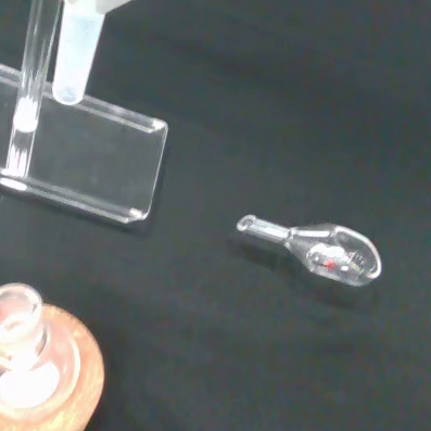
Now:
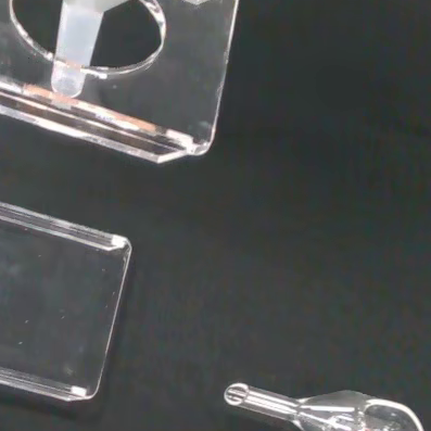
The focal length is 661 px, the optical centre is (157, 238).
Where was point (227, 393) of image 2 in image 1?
[240, 223]
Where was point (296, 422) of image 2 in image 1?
[287, 245]
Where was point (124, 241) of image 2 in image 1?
[162, 124]
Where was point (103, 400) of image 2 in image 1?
[151, 224]
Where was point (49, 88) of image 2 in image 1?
out of view
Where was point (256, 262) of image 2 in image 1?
[257, 148]
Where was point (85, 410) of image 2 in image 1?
[138, 229]
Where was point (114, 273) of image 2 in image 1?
[154, 146]
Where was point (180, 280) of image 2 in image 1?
[202, 155]
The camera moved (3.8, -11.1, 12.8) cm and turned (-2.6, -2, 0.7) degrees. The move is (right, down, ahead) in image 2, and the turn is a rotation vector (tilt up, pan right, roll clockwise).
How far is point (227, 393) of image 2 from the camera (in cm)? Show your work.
Match in image 1: (240, 223)
Lens distortion: small
With the camera's turn undone = (240, 223) rotated by (2.6, 2, -0.7) degrees = (263, 192)
Parallax in y = 192 - 393 = -201 px
Pixels from centre = 192 - 238 = -46 px
Depth = (focal length * move down - pixels from centre * move ahead) / parallax = (661 * (-11.1) - (-46) * 12.8) / (-201) = (-7337.1 - (-588.8)) / (-201) = -6748.3 / (-201) = 33.6 cm
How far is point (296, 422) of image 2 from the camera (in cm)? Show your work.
Match in image 1: (287, 245)
Lens distortion: small
With the camera's turn undone = (287, 245) rotated by (2.6, 2, -0.7) degrees = (311, 213)
Parallax in y = 213 - 422 = -209 px
Pixels from centre = 213 - 238 = -25 px
Depth = (focal length * move down - pixels from centre * move ahead) / parallax = (661 * (-11.1) - (-25) * 12.8) / (-209) = (-7337.1 - (-320)) / (-209) = -7017.1 / (-209) = 33.6 cm
